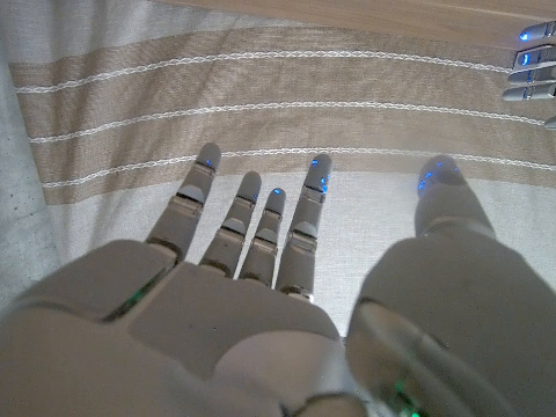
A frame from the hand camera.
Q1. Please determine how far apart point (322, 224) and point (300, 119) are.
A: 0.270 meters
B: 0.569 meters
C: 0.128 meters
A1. A

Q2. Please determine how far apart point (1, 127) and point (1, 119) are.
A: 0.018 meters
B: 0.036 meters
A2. A

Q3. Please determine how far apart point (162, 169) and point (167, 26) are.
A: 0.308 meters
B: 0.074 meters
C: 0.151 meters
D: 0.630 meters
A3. A

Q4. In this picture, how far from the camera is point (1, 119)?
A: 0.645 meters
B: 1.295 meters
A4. A

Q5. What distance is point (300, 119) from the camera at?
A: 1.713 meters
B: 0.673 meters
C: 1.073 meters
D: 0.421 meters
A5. B

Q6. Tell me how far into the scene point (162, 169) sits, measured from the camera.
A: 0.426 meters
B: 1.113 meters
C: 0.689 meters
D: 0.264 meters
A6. C

